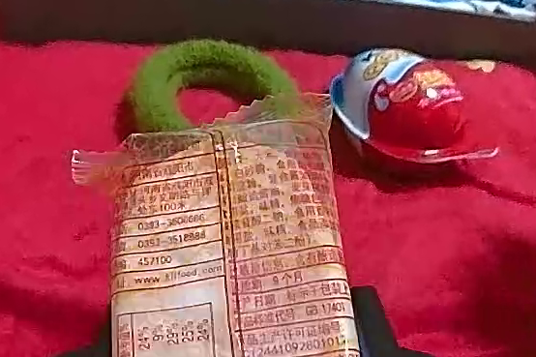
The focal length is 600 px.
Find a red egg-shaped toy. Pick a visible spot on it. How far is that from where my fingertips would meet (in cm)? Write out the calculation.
Where the fingertips would meet: pixel (251, 302), depth ≈ 13.1 cm
Red egg-shaped toy: pixel (393, 101), depth ≈ 22.5 cm
Forward = object depth - fingertip depth = 22.5 - 13.1 = 9.4 cm
Right of the fingertips ≈ 5.4 cm
Down from the fingertips ≈ -5.2 cm
Distance = √(forward² + right² + down²) = √(9.4² + 5.4² + (-5.2)²) = 12.0 cm
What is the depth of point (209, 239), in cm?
9.6
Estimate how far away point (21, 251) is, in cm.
18.7
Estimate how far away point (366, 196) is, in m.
0.226
